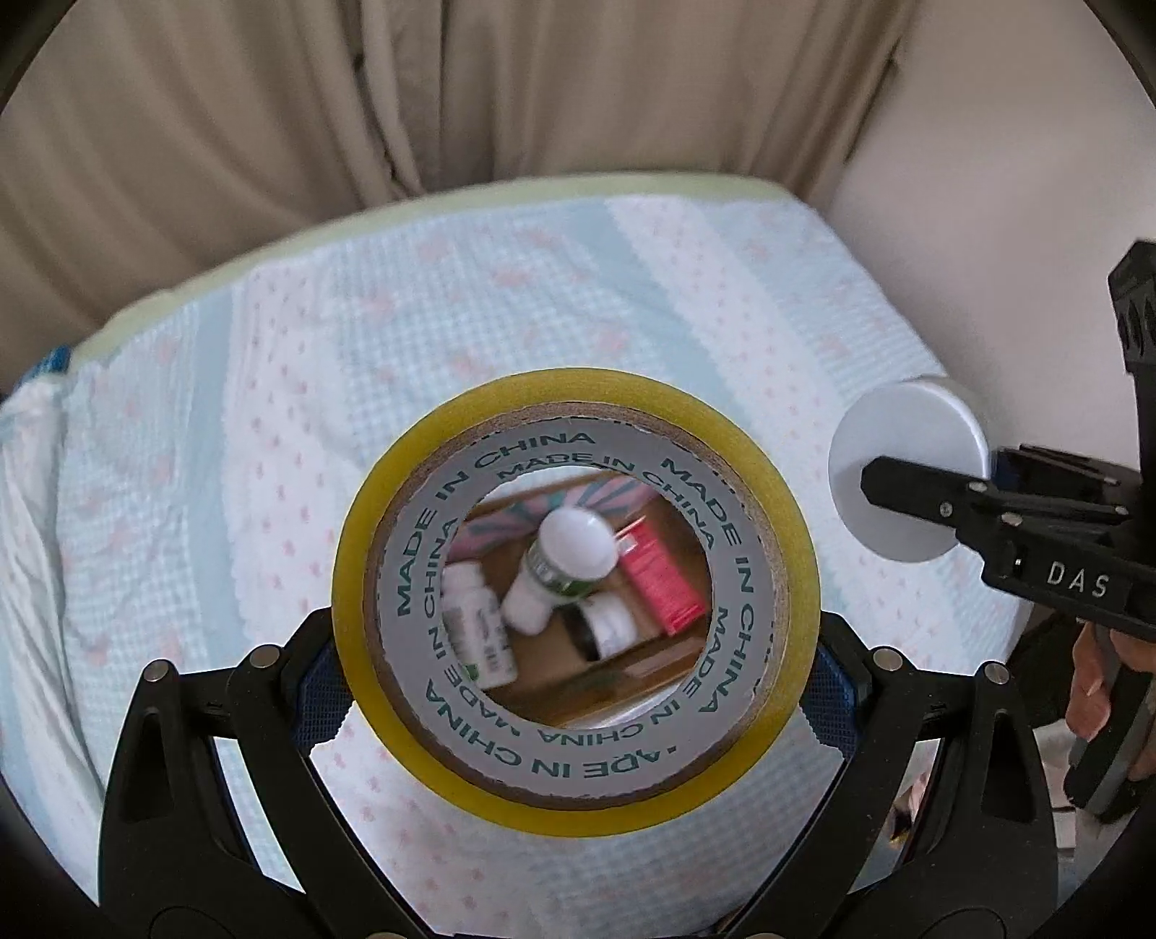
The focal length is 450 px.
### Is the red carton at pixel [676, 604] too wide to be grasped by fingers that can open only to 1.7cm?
yes

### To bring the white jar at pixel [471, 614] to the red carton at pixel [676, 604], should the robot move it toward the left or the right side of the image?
right

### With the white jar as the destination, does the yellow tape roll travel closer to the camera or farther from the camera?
farther

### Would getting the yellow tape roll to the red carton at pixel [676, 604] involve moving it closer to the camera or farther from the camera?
farther

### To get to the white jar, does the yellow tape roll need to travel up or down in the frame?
down

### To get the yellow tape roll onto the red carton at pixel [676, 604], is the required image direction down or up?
down

